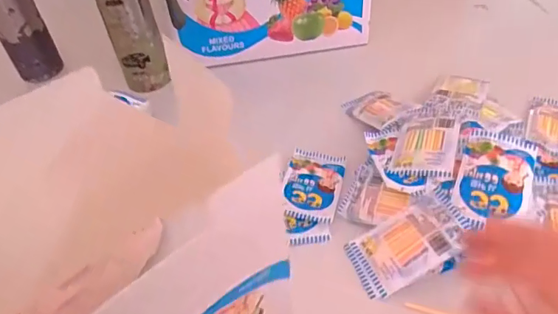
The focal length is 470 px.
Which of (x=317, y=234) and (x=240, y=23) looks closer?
(x=317, y=234)

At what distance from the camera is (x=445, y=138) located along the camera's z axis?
1.618 feet

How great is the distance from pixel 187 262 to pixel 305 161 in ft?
1.142

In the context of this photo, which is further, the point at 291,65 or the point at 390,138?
the point at 291,65

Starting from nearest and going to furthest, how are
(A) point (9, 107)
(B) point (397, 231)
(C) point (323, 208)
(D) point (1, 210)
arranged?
1. (A) point (9, 107)
2. (D) point (1, 210)
3. (B) point (397, 231)
4. (C) point (323, 208)

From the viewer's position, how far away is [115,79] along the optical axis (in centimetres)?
99.7

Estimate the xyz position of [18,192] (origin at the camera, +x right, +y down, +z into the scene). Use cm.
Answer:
(-12.1, 1.7, 21.9)

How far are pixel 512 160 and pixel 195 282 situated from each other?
1.160ft

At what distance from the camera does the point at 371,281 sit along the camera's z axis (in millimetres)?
440

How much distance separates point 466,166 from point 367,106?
17.6 cm

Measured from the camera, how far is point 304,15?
2.235 feet

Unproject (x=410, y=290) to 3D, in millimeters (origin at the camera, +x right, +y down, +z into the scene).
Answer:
(119, 121, 425)

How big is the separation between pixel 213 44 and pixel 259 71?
0.261ft

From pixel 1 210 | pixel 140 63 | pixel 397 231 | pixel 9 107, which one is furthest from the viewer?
pixel 140 63

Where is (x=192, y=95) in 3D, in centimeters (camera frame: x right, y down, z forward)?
(-13.2, -9.4, 71.4)

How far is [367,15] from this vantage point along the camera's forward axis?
2.300ft

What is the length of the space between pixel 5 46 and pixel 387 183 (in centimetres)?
57.4

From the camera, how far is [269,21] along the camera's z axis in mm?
678

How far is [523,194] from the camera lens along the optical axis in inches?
17.42

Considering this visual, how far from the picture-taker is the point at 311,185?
526mm

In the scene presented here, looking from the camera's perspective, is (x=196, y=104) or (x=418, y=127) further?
(x=196, y=104)

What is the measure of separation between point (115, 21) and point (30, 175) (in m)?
0.444

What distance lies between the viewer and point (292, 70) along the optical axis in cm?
71.2
